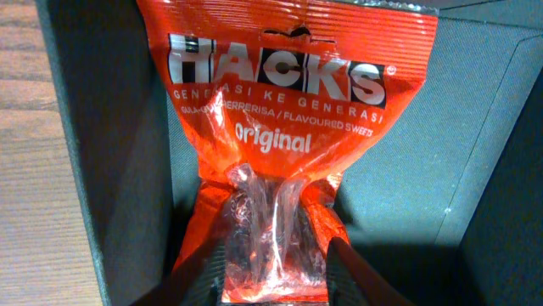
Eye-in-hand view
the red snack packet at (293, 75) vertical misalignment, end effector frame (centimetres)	5 up
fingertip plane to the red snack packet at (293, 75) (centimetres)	3
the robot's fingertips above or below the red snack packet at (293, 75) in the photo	below
